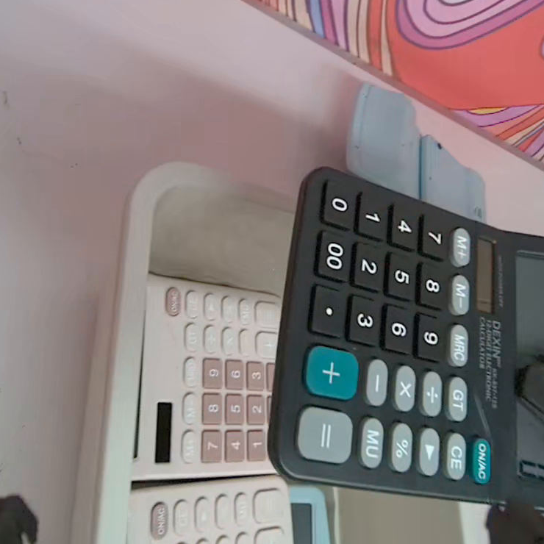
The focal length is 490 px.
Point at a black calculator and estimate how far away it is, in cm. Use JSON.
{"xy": [425, 301], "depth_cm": 21.9}
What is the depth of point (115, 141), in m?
0.40
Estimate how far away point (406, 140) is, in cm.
49.4
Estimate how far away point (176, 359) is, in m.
0.32
